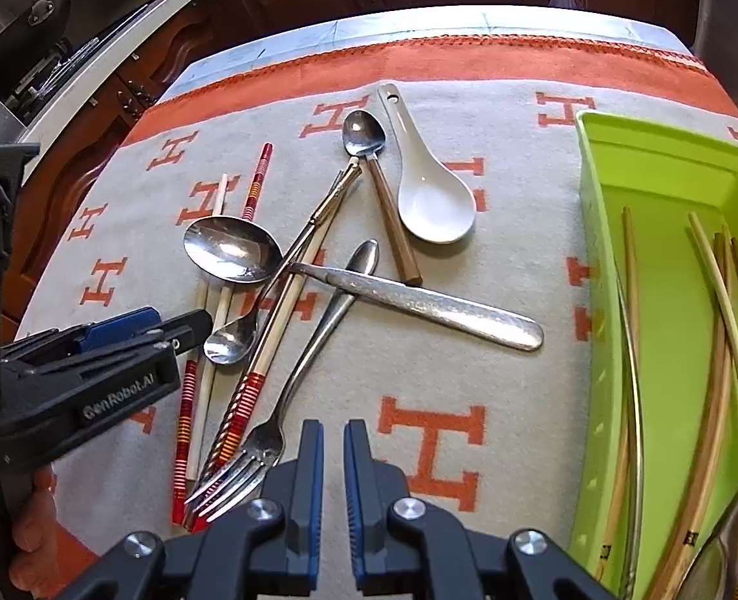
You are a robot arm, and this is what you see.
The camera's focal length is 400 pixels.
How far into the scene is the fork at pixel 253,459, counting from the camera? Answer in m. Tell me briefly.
In this image, the depth of the fork at pixel 253,459 is roughly 0.167 metres.
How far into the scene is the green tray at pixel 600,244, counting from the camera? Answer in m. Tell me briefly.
In this image, the depth of the green tray at pixel 600,244 is roughly 0.139 metres.
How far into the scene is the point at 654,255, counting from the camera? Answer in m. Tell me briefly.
In this image, the depth of the point at 654,255 is roughly 0.166 metres.
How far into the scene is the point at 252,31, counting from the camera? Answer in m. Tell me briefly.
In this image, the depth of the point at 252,31 is roughly 0.769 metres.
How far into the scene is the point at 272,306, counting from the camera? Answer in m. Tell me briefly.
In this image, the depth of the point at 272,306 is roughly 0.205 metres.
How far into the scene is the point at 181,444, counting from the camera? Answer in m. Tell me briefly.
In this image, the depth of the point at 181,444 is roughly 0.177 metres.
